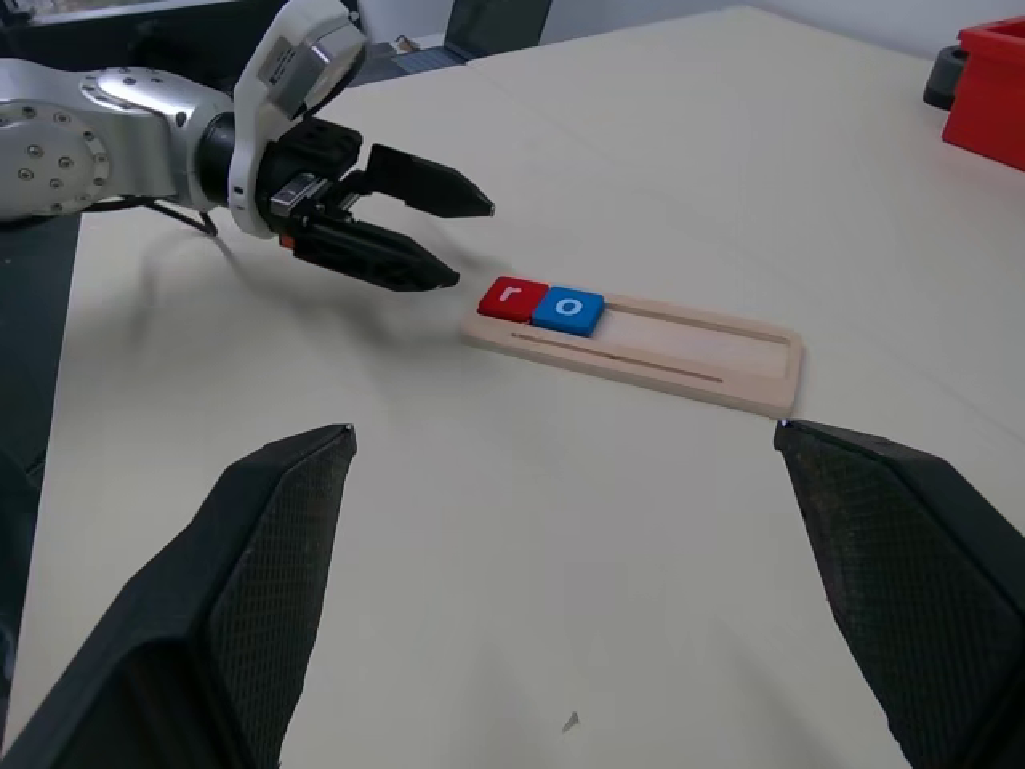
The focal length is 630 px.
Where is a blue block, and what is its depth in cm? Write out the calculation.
Position in the image: (567, 311)
Opposite edges: (541, 304), (600, 317)
Size in pixels = sqrt((600 - 541)^2 + (317 - 304)^2) = 60 px
Physical size: about 3.2 cm
Distance = focal length * physical size / size in pixels = 630 * 3.2 / 60 = 33.6 cm
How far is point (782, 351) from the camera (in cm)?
30.9
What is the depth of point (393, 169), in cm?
34.3
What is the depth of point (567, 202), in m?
0.434
